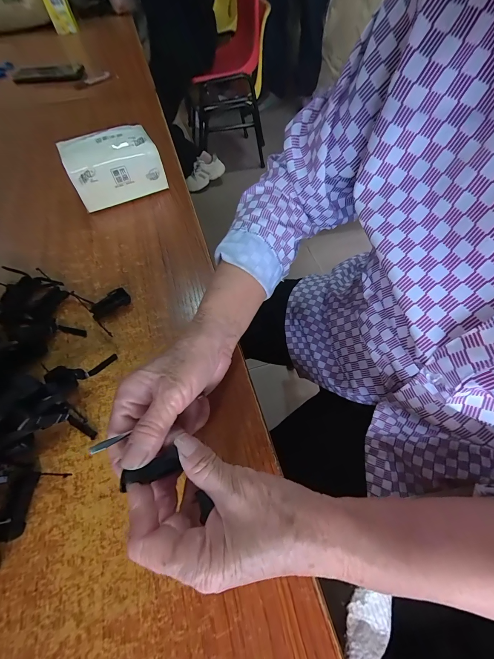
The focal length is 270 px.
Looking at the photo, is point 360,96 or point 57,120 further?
point 57,120

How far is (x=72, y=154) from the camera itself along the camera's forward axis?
38.5 centimetres

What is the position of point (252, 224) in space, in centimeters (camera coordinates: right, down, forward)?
(0.6, -11.0, 28.3)

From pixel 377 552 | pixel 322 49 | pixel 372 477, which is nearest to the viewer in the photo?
pixel 377 552

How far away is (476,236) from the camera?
176mm

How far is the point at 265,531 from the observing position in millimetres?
149

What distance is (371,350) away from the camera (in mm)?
298

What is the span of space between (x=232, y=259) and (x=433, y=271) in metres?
0.171

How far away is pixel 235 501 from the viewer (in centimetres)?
16.1

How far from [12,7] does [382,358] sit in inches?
62.67

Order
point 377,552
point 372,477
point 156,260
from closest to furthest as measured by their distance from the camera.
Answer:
point 377,552
point 372,477
point 156,260

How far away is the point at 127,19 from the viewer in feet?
3.418

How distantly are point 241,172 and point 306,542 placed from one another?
165.7 cm

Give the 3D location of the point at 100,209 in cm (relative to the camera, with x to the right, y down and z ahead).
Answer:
(-23.4, -19.1, 43.5)

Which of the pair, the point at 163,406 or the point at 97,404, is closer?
the point at 163,406

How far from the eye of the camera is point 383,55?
7.44 inches

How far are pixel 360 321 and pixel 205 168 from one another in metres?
1.341

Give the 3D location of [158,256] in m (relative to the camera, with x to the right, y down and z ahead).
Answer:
(-0.127, -0.104, 0.386)

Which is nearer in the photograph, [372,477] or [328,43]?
[372,477]

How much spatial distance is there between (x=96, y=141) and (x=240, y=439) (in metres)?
0.454

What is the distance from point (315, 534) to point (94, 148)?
0.514 meters

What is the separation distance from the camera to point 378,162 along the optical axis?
0.204 metres

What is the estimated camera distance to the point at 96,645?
18.7cm
